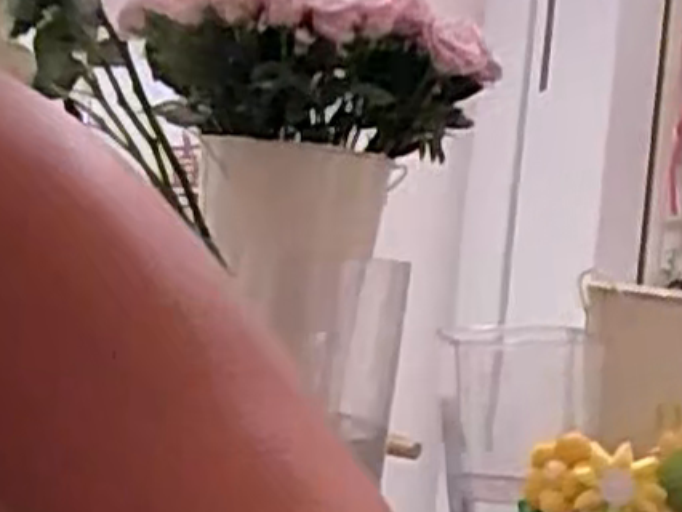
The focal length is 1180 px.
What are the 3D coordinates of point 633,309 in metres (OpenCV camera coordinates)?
(0.264, 0.049, 1.071)

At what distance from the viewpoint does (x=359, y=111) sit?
116.3 cm

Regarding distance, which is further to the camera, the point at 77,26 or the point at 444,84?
the point at 444,84

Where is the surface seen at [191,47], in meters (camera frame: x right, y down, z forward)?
(-0.136, -0.189, 1.063)

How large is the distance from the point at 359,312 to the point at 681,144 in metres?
1.004

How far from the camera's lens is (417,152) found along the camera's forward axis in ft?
3.976

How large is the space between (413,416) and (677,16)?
0.741m

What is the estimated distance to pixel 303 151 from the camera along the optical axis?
112.1cm

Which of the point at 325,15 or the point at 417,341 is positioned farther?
the point at 417,341

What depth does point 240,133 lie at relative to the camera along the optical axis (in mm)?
1138

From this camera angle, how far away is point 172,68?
1.131 meters

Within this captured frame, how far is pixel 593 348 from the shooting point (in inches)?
43.48

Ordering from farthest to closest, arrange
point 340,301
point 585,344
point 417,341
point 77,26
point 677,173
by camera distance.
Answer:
point 677,173 > point 417,341 > point 585,344 > point 340,301 > point 77,26

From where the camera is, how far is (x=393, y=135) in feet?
3.937

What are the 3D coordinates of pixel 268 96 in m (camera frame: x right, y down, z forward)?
(-0.068, -0.148, 1.090)

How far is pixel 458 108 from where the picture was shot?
1.178m

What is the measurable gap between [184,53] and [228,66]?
0.161 ft

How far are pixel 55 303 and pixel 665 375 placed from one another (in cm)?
89.5

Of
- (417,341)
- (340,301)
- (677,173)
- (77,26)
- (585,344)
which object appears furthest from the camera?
(677,173)

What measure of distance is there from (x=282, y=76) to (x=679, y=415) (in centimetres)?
44.3

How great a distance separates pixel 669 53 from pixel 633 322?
0.801 m

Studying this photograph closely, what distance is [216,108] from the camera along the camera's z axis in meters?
1.160
